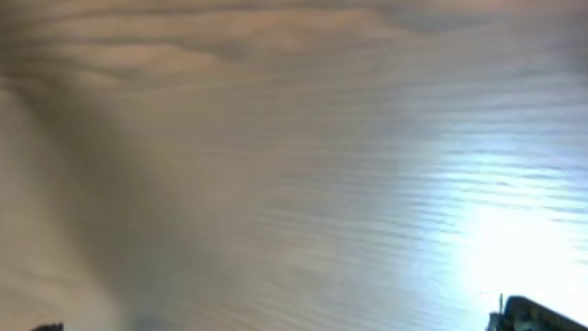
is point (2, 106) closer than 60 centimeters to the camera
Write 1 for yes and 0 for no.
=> 1
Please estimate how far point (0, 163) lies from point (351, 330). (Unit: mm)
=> roughly 370 millimeters
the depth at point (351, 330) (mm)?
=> roughly 221 millimeters
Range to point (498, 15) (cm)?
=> roughly 14.0 centimeters
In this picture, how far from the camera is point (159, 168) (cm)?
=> roughly 26.2 centimeters
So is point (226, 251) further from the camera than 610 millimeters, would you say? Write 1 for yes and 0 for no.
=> 0
